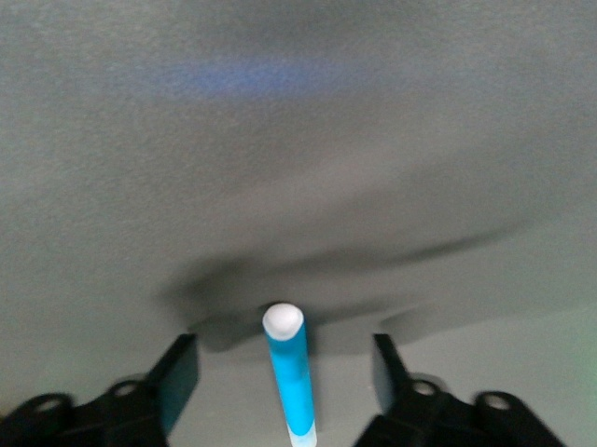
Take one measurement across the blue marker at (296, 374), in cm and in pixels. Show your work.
Physical size ≈ 1.3 cm
Endpoints: (276, 377), (309, 373)
Size in the image = √((309 − 276)² + (377 − 373)²) = 33 px
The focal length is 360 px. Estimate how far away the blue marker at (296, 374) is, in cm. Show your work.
Distance from the camera = focal length × physical size ÷ size in the image = 360 × 1.3 ÷ 33 = 14.2 cm
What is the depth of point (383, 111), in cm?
8.9
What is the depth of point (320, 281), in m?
0.13
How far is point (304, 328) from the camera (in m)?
0.14
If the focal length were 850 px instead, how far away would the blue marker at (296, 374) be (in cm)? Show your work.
Distance from the camera = focal length × physical size ÷ size in the image = 850 × 1.3 ÷ 33 = 33.5 cm
